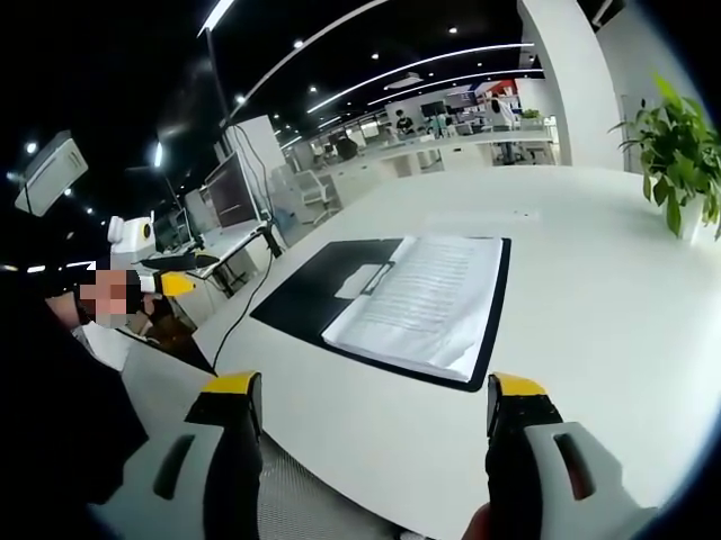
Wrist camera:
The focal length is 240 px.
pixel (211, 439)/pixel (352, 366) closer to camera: pixel (211, 439)
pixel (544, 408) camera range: 3.3 inches
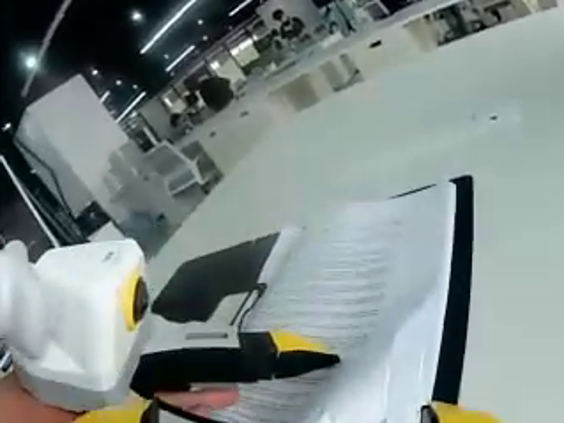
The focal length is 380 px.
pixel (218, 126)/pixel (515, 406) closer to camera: pixel (515, 406)
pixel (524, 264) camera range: 8.4 inches
